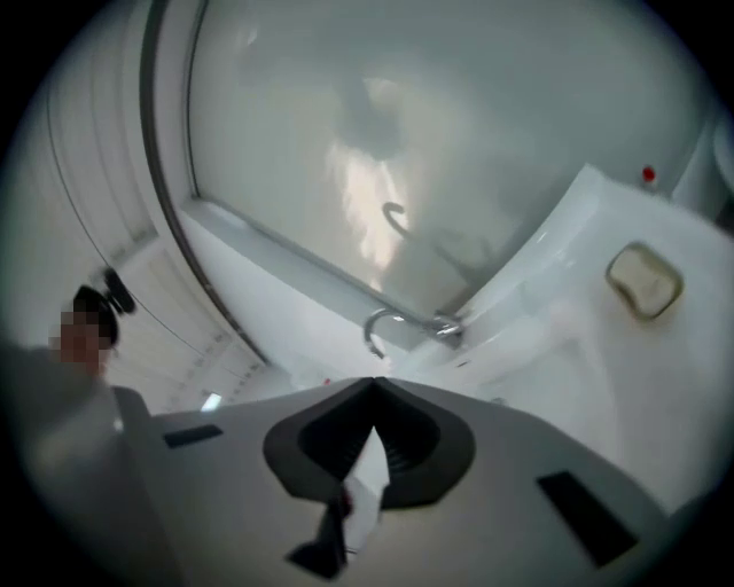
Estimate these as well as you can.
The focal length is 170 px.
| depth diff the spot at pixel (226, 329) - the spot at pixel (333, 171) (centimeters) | 158.2 |
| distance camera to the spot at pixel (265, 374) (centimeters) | 338.0 |
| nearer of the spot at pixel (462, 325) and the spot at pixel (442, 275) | spot at pixel (462, 325) |
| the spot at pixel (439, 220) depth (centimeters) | 45.0 |
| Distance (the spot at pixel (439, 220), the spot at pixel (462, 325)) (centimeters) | 29.7 |
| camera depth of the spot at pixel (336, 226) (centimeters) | 61.1 |
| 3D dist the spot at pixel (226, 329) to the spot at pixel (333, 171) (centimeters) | 268.0 |
